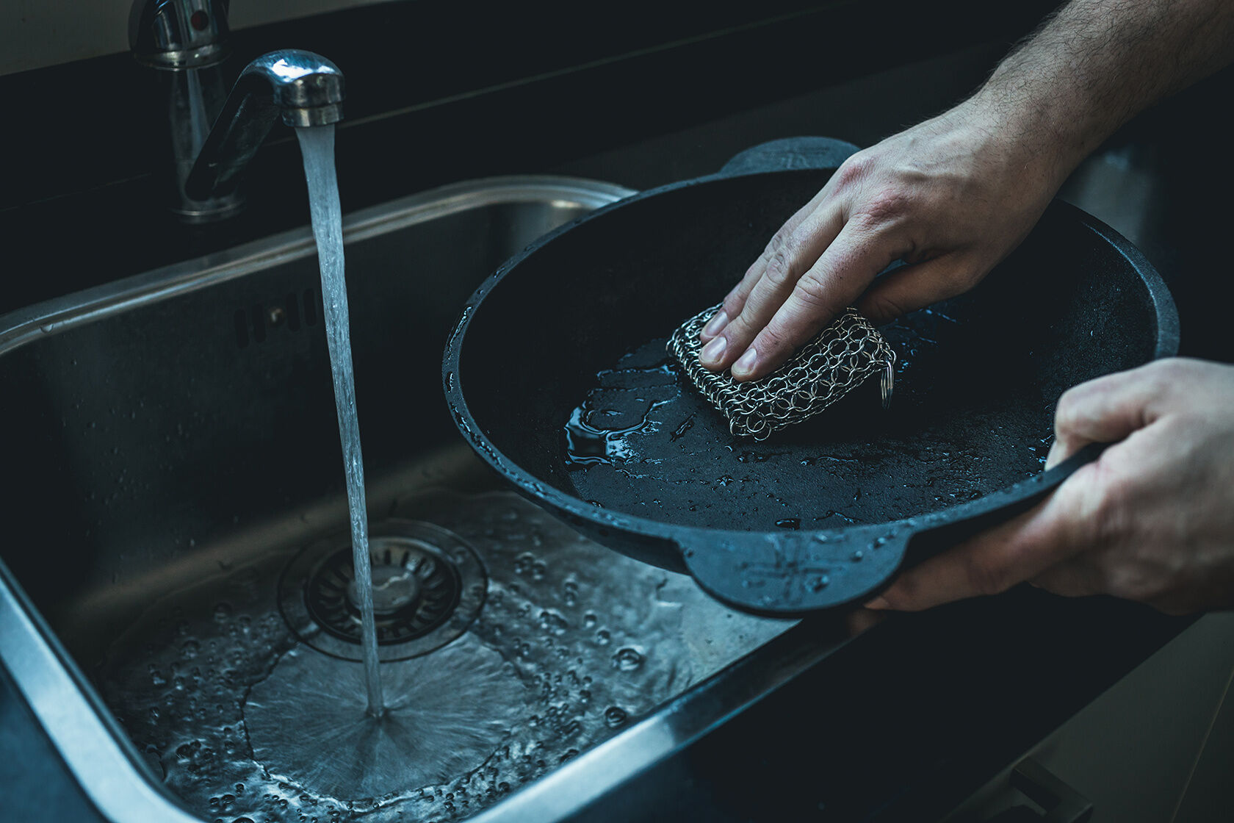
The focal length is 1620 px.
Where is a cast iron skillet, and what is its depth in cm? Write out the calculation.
Location: (825, 464)
Endpoints: (449, 395), (1175, 350)
Span in the image = √((1175 - 449)² + (395 - 350)²) = 727 px
Real span ≈ 31.7 cm
Distance from the camera = focal length · real span / span in the image = 1620 · 31.7 / 727 = 70.6 cm
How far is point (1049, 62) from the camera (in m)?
0.728
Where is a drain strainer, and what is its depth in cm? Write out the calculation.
Location: (402, 590)
Endpoints: (279, 605), (486, 580)
Span in the image = √((486 - 279)² + (605 - 580)²) = 209 px
Real span ≈ 10.8 cm
Distance from the camera = focal length · real span / span in the image = 1620 · 10.8 / 209 = 83.7 cm
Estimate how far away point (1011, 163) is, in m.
0.694
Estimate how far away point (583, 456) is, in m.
0.708
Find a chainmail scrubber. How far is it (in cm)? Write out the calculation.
Location: (794, 378)
Endpoints: (695, 385), (895, 361)
Span in the image = √((895 - 695)² + (385 - 361)²) = 201 px
Real span ≈ 8.7 cm
Distance from the camera = focal length · real span / span in the image = 1620 · 8.7 / 201 = 70.1 cm
